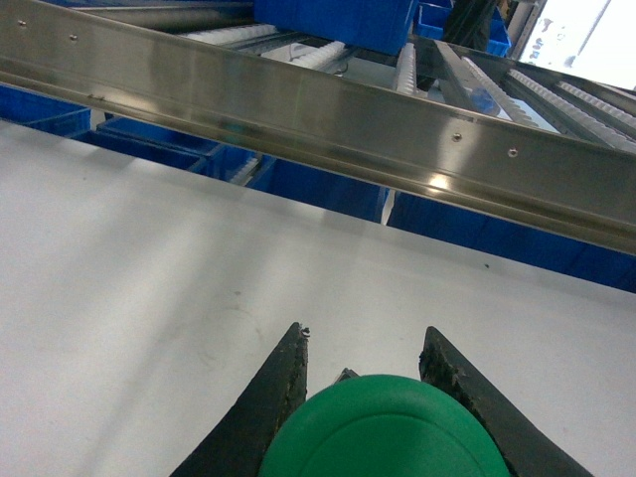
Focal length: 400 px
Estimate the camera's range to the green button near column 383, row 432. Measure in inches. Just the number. 2.4
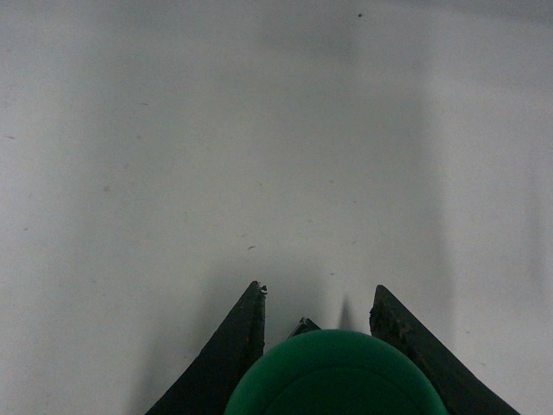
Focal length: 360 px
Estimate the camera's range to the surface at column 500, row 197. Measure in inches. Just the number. 5.6
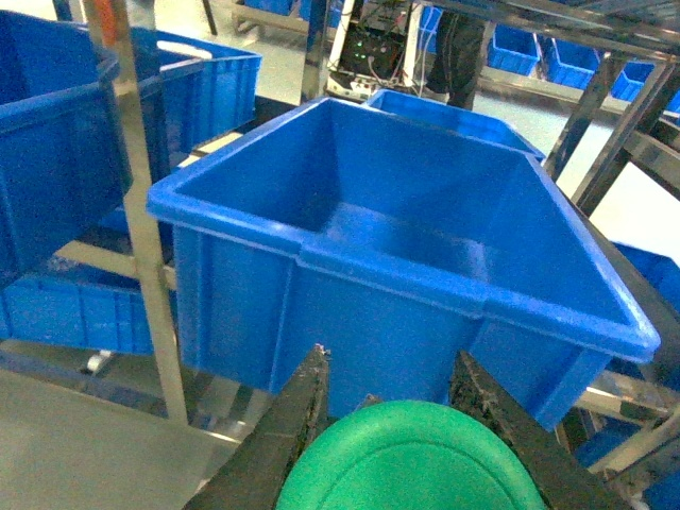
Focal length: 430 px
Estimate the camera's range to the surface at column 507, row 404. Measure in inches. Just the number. 2.9
